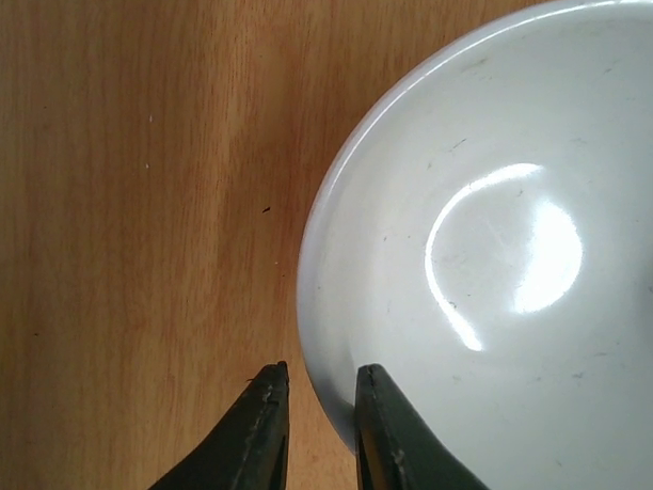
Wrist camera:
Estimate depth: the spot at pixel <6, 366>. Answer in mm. It's 186 millimetres away.
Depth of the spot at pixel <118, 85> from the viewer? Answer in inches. Roughly 6.6 inches.
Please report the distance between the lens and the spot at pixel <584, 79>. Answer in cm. Estimated at 10.5 centimetres.
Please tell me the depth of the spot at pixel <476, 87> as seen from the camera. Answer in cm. Close to 10.3 centimetres.
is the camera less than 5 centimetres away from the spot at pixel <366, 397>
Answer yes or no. No
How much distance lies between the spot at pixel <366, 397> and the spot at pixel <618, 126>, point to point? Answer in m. It comes to 0.103 metres.
